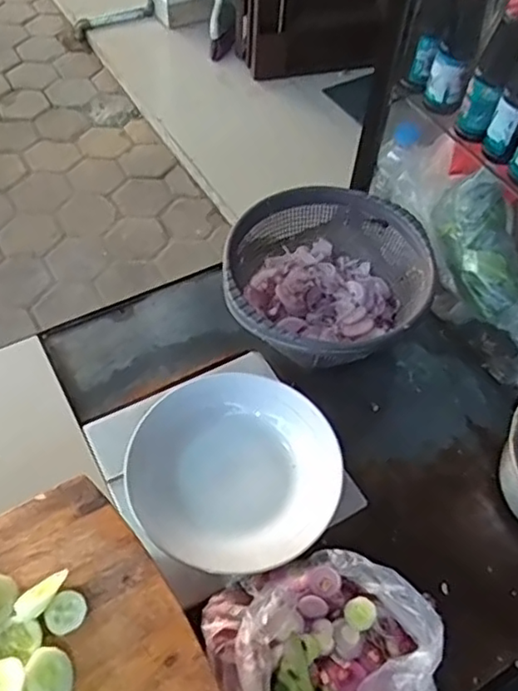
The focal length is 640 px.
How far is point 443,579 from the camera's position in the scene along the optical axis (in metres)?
0.672

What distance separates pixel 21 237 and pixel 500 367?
1800 millimetres

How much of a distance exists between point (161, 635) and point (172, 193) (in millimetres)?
2089

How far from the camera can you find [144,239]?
2.182 meters

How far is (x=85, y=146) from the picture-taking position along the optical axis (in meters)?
2.536

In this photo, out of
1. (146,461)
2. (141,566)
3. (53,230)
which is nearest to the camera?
(141,566)

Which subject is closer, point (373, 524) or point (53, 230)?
point (373, 524)

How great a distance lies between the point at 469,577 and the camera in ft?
2.205

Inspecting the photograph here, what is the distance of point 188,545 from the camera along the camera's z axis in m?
0.654

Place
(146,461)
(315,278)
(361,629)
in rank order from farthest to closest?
(315,278) → (146,461) → (361,629)

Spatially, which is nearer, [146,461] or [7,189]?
[146,461]

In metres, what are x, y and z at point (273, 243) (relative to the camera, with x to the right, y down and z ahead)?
(0.020, -0.140, 0.874)

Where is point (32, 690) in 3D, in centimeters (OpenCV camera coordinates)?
(-15.2, 23.1, 43.4)

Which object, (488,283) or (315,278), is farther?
(315,278)

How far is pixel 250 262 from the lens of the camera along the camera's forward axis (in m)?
0.843

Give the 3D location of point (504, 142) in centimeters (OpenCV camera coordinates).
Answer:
(25.0, -20.7, 64.9)

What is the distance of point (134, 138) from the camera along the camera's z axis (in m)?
2.588

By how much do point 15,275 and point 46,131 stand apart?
85.6 cm

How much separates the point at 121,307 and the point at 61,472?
0.811ft

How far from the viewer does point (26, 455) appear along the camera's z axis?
71.0 centimetres

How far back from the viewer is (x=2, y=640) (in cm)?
46.4

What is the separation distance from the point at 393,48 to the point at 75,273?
150.2 cm

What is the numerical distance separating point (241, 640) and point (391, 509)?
229 mm
